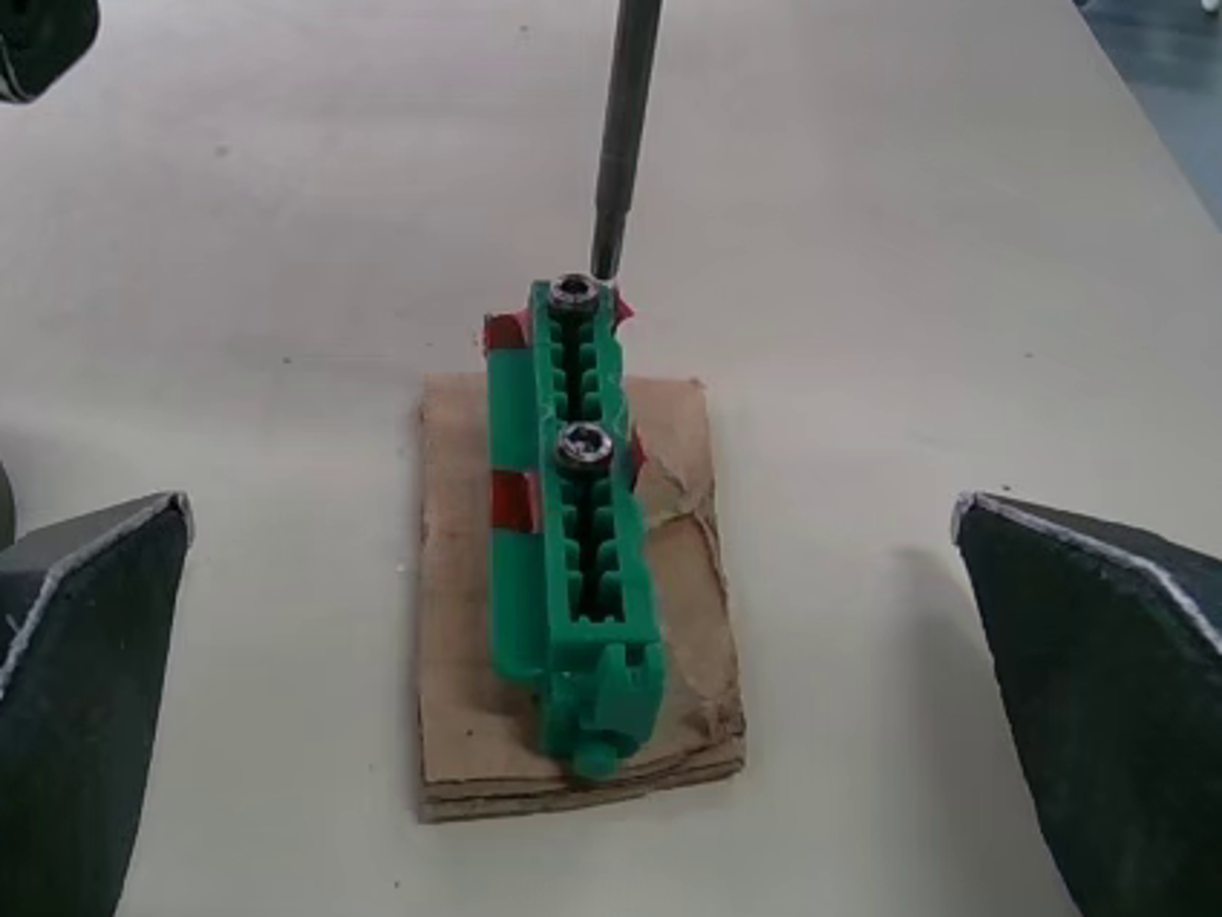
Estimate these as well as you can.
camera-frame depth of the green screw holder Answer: 90 mm
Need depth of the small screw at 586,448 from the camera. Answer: 90 mm
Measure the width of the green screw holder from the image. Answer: 13 mm
